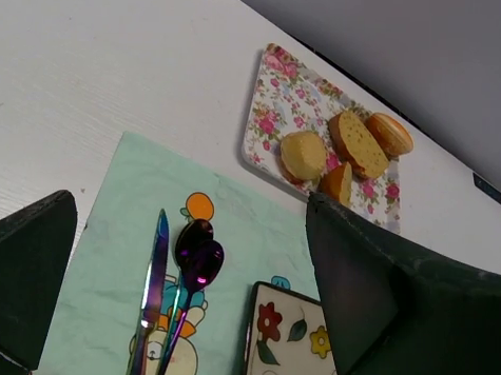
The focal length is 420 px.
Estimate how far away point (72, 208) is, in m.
0.147
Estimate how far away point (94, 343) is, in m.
0.355
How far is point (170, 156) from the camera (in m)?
0.467
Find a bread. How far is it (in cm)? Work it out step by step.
Position in the image: (355, 144)
Endpoints: (335, 116), (378, 177)
Size in the image = sqrt((378 - 335)**2 + (177 - 116)**2) = 75 px
True size ~ 11.1 cm
Depth = focal length * true size / size in the image = 420 * 11.1 / 75 = 62.2 cm
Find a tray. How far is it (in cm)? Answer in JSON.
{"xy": [292, 98], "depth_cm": 61.4}
